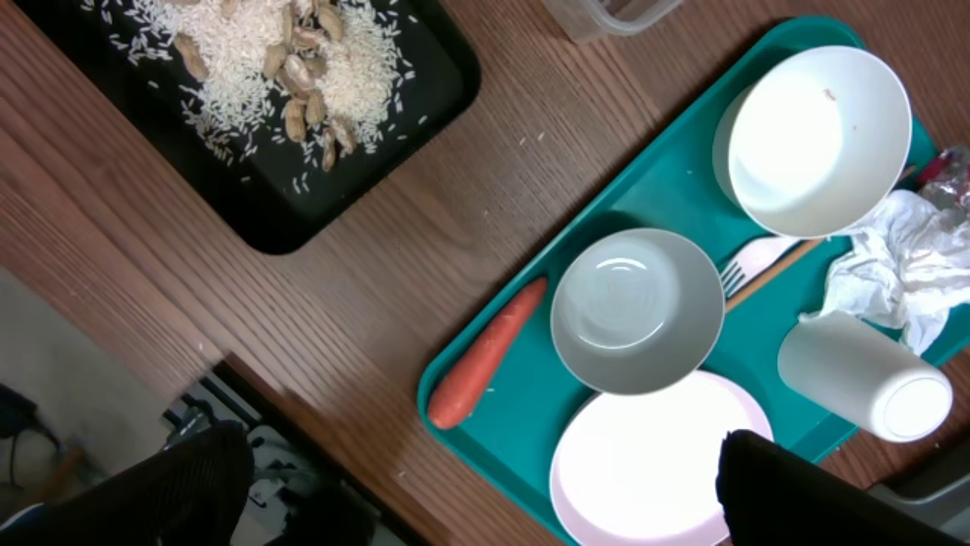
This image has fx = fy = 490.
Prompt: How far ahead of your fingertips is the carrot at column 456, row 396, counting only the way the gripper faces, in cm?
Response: About 21.3 centimetres

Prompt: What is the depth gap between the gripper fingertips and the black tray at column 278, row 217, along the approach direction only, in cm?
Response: About 25.7 centimetres

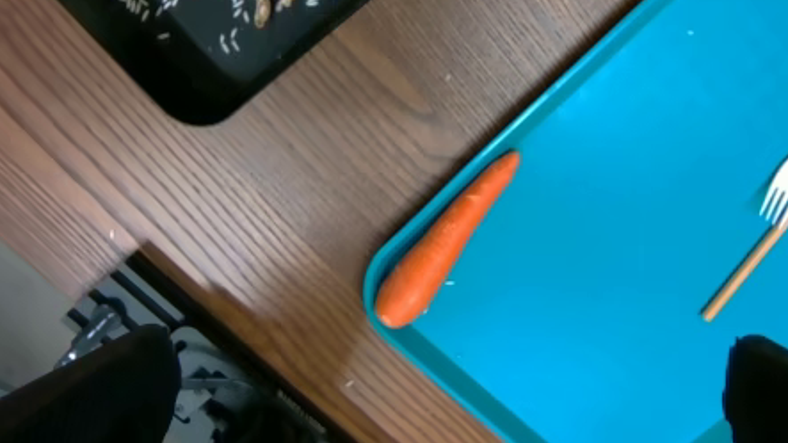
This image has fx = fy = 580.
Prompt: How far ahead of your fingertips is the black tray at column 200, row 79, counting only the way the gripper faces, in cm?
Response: About 25.5 centimetres

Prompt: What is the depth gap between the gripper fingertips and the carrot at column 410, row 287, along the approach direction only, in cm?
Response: About 21.5 centimetres

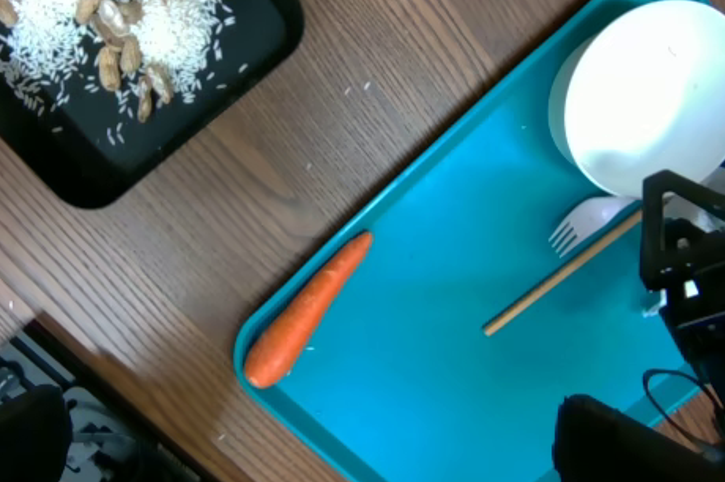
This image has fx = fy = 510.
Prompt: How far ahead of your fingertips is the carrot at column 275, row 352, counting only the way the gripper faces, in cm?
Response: About 21.5 centimetres

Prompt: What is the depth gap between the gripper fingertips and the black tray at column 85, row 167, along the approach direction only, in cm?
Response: About 25.5 centimetres

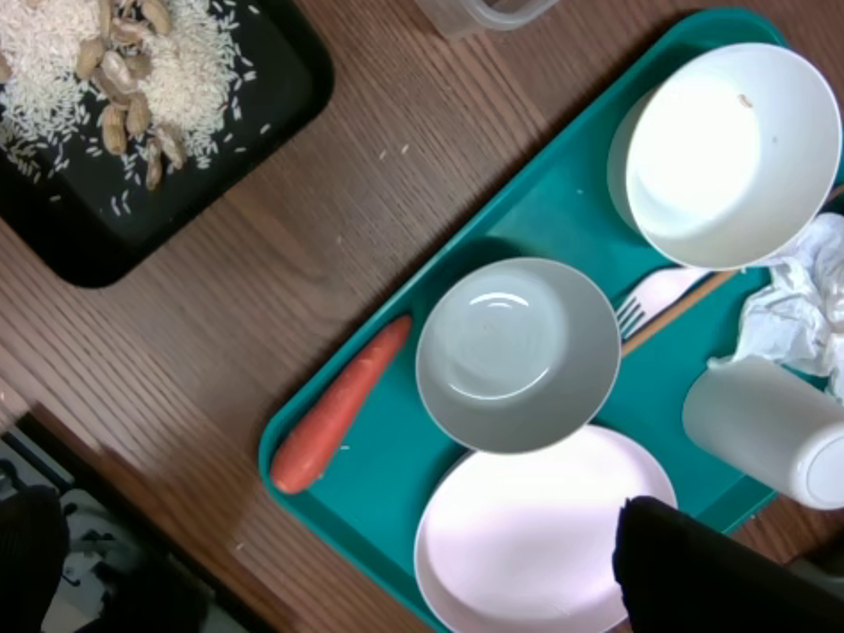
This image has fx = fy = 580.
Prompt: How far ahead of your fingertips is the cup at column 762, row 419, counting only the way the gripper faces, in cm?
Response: About 21.1 centimetres

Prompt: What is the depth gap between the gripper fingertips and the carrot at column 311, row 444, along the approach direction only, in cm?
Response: About 21.6 centimetres

